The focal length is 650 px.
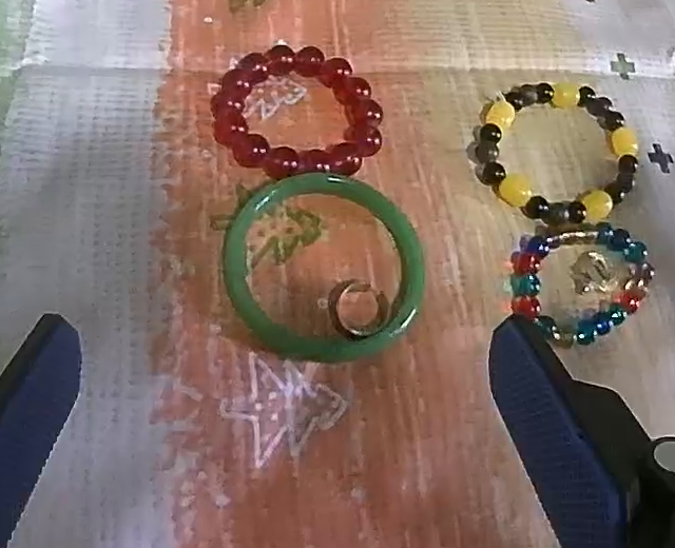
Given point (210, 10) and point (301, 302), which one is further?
point (210, 10)

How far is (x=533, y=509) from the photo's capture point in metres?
0.21

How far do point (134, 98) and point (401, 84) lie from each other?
117 mm

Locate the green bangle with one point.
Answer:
[321, 268]

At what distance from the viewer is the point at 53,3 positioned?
10.35 inches

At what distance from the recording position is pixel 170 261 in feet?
0.74

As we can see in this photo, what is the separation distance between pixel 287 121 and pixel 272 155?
0.02 m

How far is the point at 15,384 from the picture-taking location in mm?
91

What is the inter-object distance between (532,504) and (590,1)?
26.8 cm

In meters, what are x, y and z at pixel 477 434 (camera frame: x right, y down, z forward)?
(0.049, 0.057, 0.220)

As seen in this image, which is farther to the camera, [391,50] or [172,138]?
[391,50]

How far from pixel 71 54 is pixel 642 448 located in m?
0.26

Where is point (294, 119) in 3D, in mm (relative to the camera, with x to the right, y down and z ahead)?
(-17, -64, 262)

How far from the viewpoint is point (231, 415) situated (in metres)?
0.21

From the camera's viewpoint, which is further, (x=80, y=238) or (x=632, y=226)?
(x=632, y=226)

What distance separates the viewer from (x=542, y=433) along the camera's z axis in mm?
97

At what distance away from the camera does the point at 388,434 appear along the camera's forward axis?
0.706ft

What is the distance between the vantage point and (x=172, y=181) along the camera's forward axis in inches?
9.40
